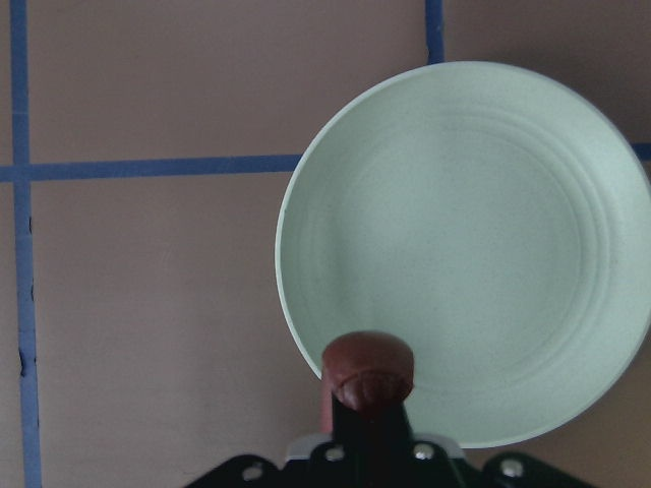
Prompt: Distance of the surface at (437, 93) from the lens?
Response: 248 mm

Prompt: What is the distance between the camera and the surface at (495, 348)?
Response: 262 mm

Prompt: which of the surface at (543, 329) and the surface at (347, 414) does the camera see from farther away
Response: the surface at (543, 329)

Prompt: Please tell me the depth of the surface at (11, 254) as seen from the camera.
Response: 272 mm

